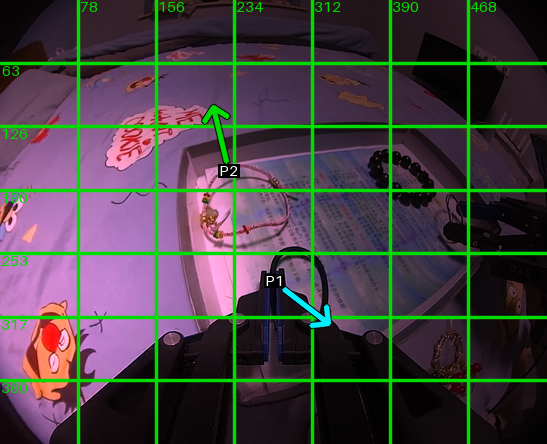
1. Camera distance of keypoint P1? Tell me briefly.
Depth: 7.2 cm.
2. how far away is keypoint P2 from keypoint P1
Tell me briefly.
Approximately 31.1 cm.
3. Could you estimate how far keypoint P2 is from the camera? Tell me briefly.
26.9 cm or so.
